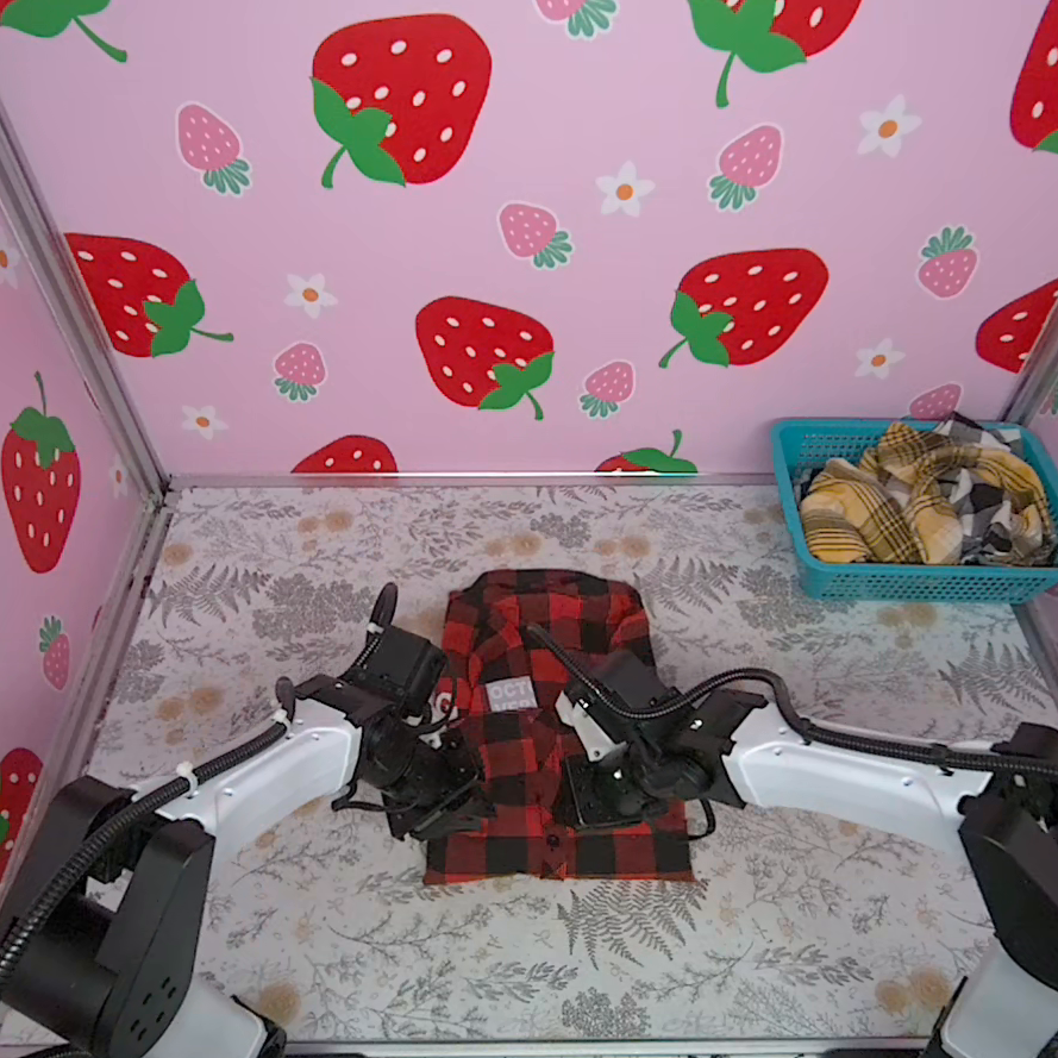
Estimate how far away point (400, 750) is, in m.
0.705
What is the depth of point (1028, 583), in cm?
104.5
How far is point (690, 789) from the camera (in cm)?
64.3
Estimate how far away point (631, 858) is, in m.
0.855
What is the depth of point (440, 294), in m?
1.054
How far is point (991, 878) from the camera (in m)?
0.471
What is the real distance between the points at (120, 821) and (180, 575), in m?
0.701
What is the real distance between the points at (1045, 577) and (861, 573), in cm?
21.6
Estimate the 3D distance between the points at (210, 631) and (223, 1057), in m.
0.561
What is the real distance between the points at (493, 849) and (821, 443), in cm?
70.2
